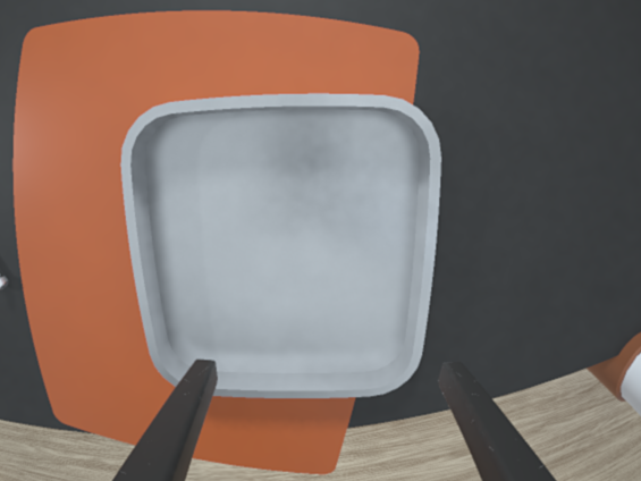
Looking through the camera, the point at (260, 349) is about 0.271 meters away.
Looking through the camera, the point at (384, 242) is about 0.251 meters away.
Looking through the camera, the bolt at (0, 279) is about 0.239 meters away.
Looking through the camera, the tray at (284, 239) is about 0.248 meters away.
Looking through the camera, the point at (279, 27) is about 0.213 meters away.
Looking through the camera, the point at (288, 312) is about 0.263 meters away.
